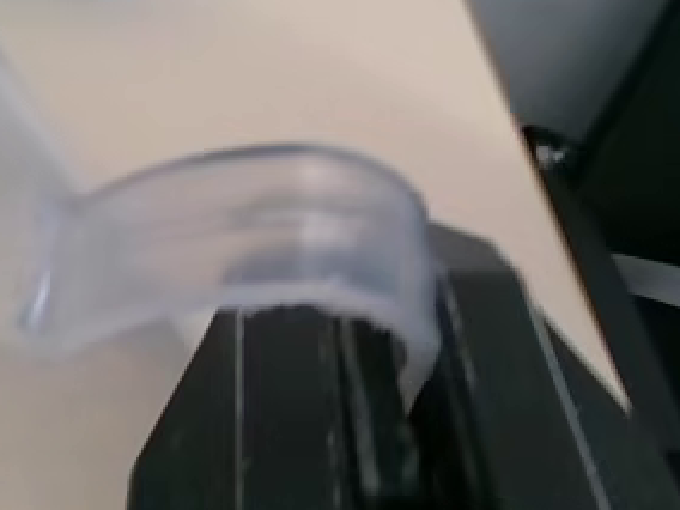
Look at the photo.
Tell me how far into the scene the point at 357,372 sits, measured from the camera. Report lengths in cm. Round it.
~7 centimetres

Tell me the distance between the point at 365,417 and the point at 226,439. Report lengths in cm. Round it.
~1 centimetre

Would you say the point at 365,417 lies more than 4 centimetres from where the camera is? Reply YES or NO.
YES

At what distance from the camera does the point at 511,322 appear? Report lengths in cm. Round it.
~7 centimetres

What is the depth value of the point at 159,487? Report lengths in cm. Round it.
~6 centimetres

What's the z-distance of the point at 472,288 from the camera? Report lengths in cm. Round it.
~7 centimetres

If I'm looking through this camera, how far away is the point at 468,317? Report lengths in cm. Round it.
~7 centimetres

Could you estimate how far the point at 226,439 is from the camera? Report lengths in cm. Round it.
~6 centimetres

